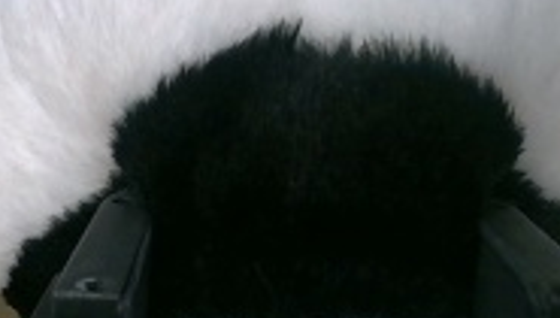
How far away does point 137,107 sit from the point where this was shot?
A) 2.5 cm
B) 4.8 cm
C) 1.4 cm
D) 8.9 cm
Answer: D) 8.9 cm
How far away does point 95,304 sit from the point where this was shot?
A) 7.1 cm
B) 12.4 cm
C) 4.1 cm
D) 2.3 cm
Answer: A) 7.1 cm
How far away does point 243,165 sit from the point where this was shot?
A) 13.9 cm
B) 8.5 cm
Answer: B) 8.5 cm
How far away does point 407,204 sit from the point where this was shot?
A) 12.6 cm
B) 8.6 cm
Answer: B) 8.6 cm
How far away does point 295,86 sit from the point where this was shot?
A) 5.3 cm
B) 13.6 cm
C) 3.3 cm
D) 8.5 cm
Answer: D) 8.5 cm
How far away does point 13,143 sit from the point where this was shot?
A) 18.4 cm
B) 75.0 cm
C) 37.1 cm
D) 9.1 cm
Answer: D) 9.1 cm
